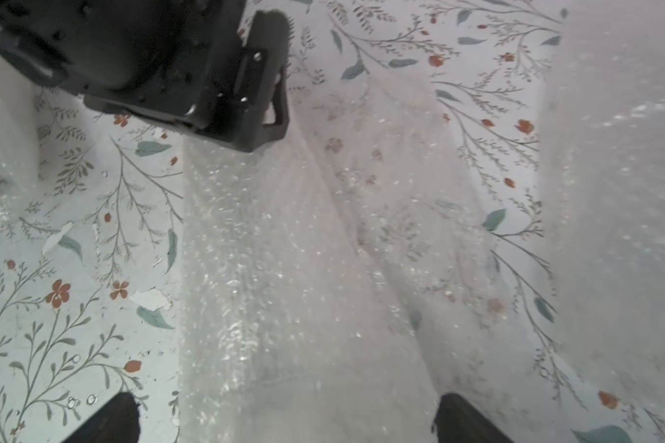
the bubble wrap @ (649, 139) approach depth from the gripper tips - 14.1 centimeters
sideways offset of the bubble wrap @ (649, 139) from fingertips - right 22.1 centimeters
